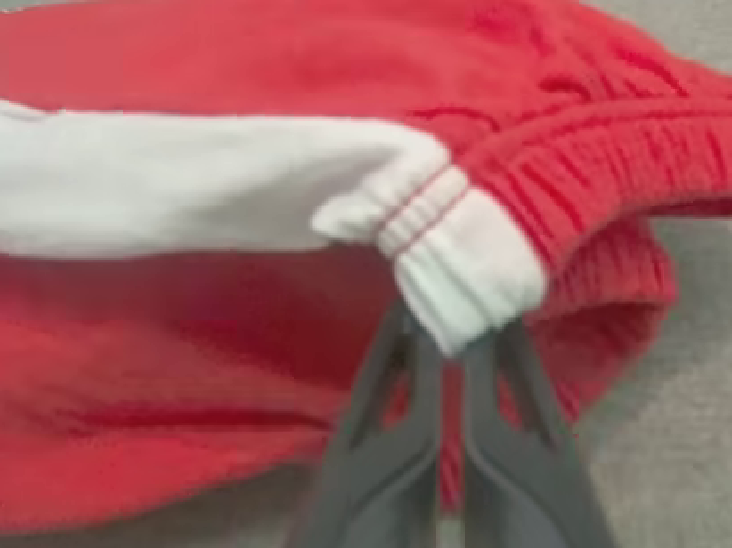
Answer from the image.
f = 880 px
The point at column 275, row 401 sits 13.9 centimetres from the camera.
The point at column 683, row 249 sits 17.9 centimetres from the camera.
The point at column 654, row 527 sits 14.2 centimetres from the camera.
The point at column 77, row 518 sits 14.3 centimetres from the camera.
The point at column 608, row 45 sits 12.5 centimetres from the camera.
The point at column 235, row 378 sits 13.9 centimetres from the camera.
